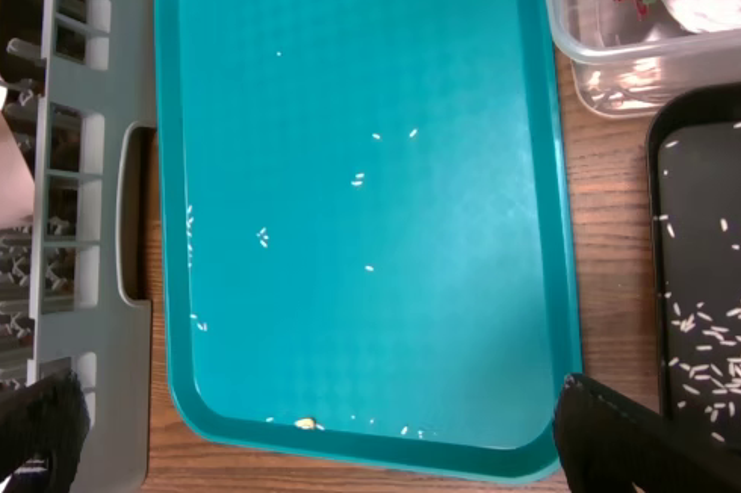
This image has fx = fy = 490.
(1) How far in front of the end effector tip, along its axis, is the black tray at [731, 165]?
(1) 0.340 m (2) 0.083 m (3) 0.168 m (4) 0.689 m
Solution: (3)
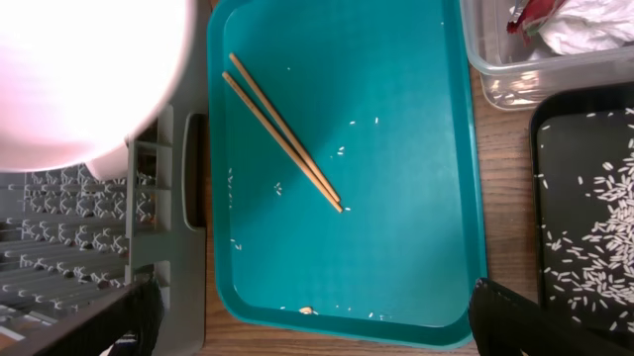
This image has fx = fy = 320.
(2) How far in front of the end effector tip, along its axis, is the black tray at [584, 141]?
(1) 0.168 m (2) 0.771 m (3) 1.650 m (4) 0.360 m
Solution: (1)
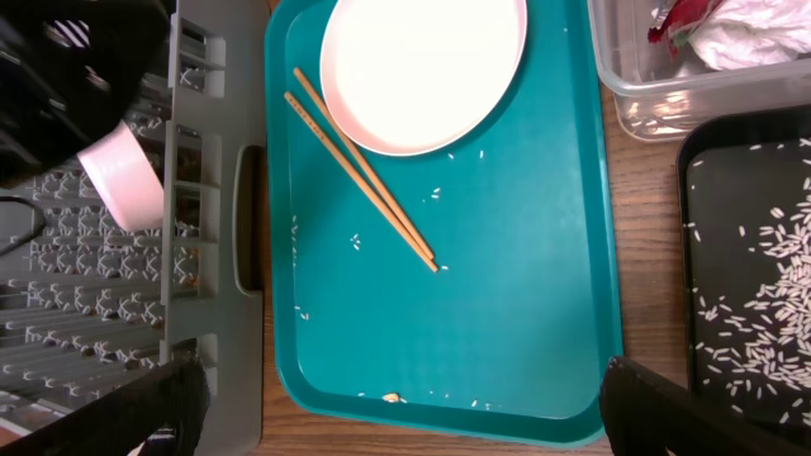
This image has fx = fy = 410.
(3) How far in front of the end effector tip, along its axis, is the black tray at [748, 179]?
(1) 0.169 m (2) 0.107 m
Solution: (1)
